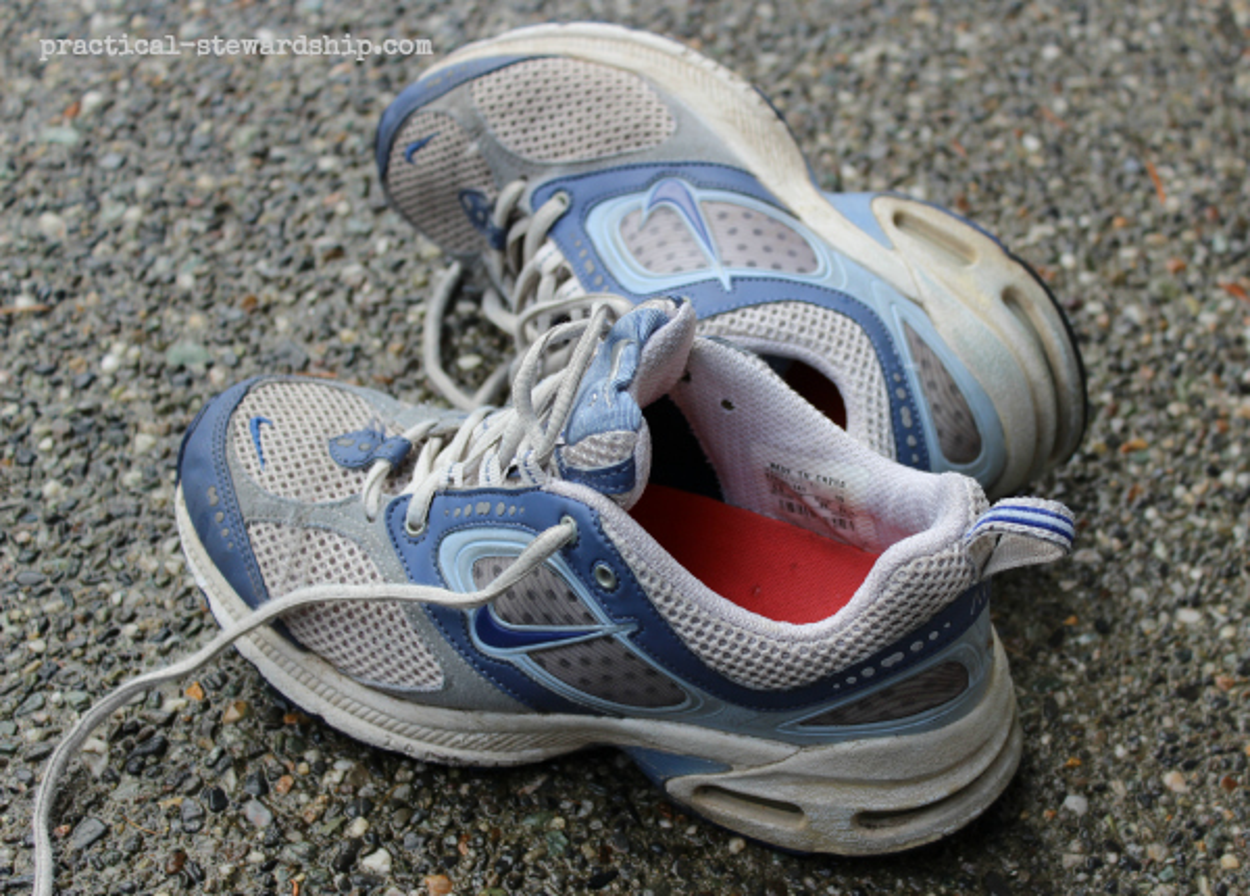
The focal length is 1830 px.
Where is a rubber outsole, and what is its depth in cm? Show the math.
Location: (738, 797)
Opposite edges: (238, 646), (988, 803)
Span in pixels = √((988 − 238)² + (803 − 646)²) = 766 px
Actual span ≈ 23.8 cm
Depth = focal length × actual span / span in pixels = 1830 × 23.8 / 766 = 56.9 cm
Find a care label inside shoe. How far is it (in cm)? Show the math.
Location: (817, 494)
Opposite edges: (753, 457), (876, 530)
Span in pixels = √((876 − 753)² + (530 − 457)²) = 143 px
Actual span ≈ 4.5 cm
Depth = focal length × actual span / span in pixels = 1830 × 4.5 / 143 = 57.6 cm
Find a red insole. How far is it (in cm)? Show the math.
Location: (755, 555)
Opposite edges: (634, 509), (853, 594)
Span in pixels = √((853 − 634)² + (594 − 509)²) = 235 px
Actual span ≈ 7.5 cm
Depth = focal length × actual span / span in pixels = 1830 × 7.5 / 235 = 58.4 cm
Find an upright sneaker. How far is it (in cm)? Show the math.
Location: (621, 584)
Opposite edges: (180, 501), (1005, 659)
Span in pixels = √((1005 − 180)² + (659 − 501)²) = 840 px
Actual span ≈ 25.7 cm
Depth = focal length × actual span / span in pixels = 1830 × 25.7 / 840 = 56.0 cm
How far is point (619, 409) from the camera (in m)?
0.519
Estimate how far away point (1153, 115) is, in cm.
84.1
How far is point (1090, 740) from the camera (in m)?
0.616
